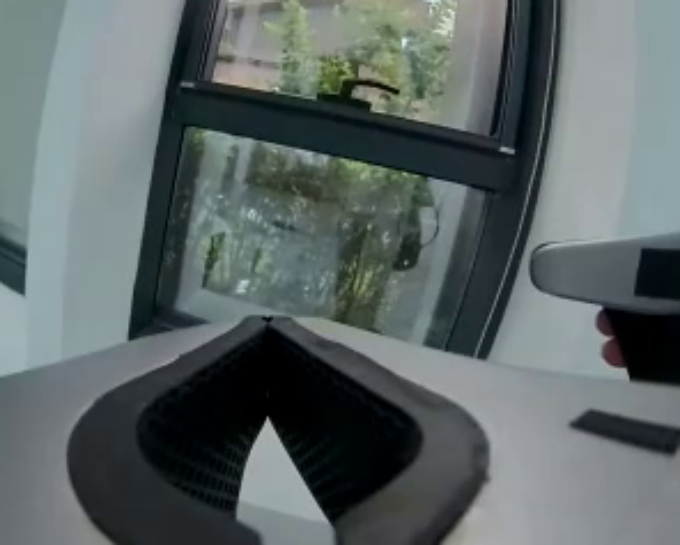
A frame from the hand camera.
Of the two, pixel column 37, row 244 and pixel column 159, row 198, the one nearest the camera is pixel column 37, row 244.
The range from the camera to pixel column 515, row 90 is 62.0 cm.
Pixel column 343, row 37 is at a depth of 65.0 cm.
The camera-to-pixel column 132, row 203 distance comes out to 60.9 cm.
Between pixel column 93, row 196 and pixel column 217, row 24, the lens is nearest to pixel column 93, row 196.
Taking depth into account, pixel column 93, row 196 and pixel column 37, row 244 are 12.5 cm apart.
